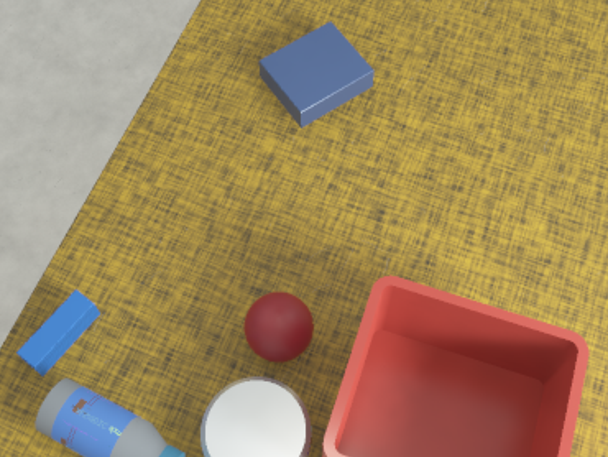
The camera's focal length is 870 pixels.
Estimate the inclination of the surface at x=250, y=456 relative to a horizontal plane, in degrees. 0 degrees
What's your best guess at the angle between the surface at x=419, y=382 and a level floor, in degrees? 0 degrees
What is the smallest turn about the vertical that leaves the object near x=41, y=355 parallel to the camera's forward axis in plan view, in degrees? 38 degrees
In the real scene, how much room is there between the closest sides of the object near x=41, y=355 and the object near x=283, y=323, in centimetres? 12.7 centimeters
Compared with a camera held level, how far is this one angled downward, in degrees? 65 degrees
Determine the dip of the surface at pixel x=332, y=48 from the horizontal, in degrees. 0 degrees
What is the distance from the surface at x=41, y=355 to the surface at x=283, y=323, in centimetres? 19.8 centimeters
